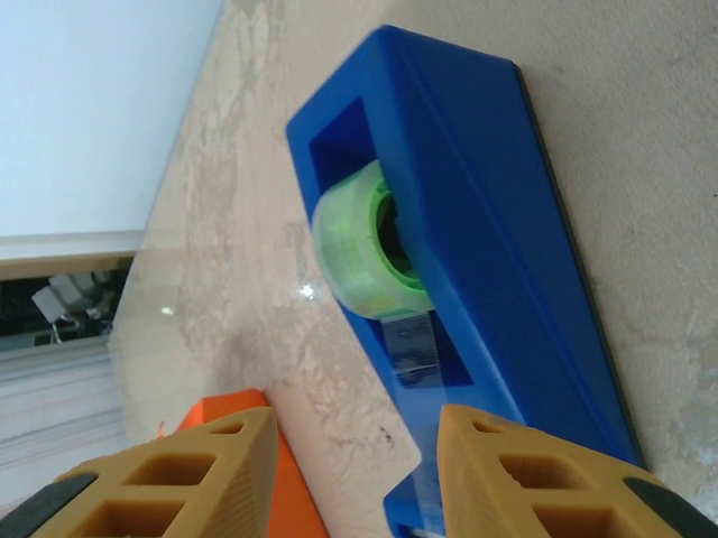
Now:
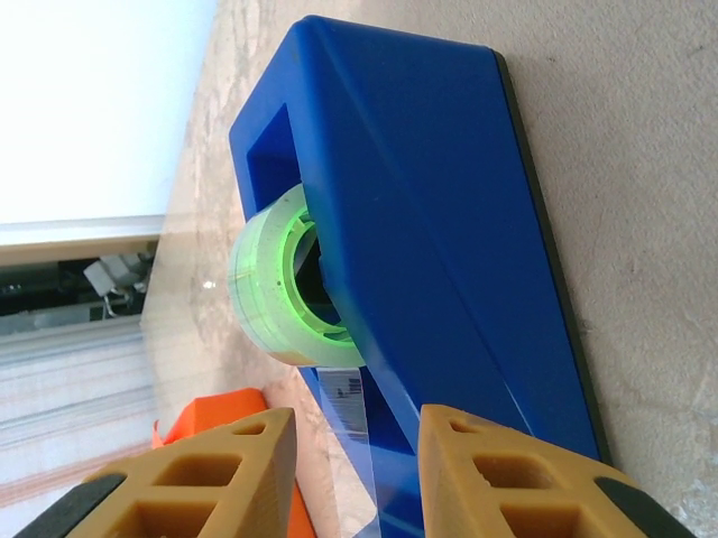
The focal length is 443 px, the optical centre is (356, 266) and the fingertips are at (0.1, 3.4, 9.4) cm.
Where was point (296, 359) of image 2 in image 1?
[375, 306]
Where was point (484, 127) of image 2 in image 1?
[511, 121]
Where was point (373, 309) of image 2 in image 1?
[446, 257]
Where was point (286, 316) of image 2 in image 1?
[373, 267]
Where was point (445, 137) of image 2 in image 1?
[486, 126]
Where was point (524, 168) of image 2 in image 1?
[542, 155]
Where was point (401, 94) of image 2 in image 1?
[453, 91]
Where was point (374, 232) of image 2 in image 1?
[442, 196]
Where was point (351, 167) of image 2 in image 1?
[423, 145]
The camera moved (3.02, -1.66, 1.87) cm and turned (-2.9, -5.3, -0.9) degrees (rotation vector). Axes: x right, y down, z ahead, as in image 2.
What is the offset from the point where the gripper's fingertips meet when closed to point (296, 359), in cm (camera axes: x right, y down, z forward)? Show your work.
In image 1: (375, 306)
Lens distortion: small
With the camera's turn undone = (375, 306) rotated by (2.9, 5.3, 0.9) degrees = (416, 284)
Parallax in x = 416 - 296 = 120 px
Pixels from centre = 416 - 356 = 60 px
Depth = (focal length · move right - pixels from centre · move ahead) / parallax = (443 · 3.02 - 60 · 1.87) / 120 = (1337.86 - 112.2) / 120 = 1225.66 / 120 = 10.2 cm
Right of the camera = (x - centre x) · depth / focal length = (296 - 356) · 10.2 / 443 = -1.4 cm
Down from the camera = (y - centre y) · depth / focal length = (359 - 266) · 10.2 / 443 = 2.1 cm
From the fingertips = (right, down, depth) - fingertips = (-1.4, 2.1, 10.2) - (0.1, 3.4, 9.4) = (-1.5, -1.3, 0.8) cm
Between the fingers? maybe
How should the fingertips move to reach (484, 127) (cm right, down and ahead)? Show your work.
In image 1: (511, 121)
Lens distortion: small
With the camera's turn undone = (511, 121) rotated by (2.9, 5.3, 0.9) degrees = (565, 92)
Parallax in x = 565 - 484 = 81 px
Pixels from centre = 565 - 356 = 209 px
Depth = (focal length · move right - pixels from centre · move ahead) / parallax = (443 · 3.02 - 209 · 1.87) / 81 = (1337.86 - 390.83) / 81 = 947.03 / 81 = 11.7 cm
Right of the camera = (x - centre x) · depth / focal length = (484 - 356) · 11.7 / 443 = 3.4 cm
Down from the camera = (y - centre y) · depth / focal length = (127 - 266) · 11.7 / 443 = -3.7 cm
From the fingertips = (right, down, depth) - fingertips = (3.4, -3.7, 11.7) - (0.1, 3.4, 9.4) = (3.3, -7.1, 2.3) cm
Between the fingers? no
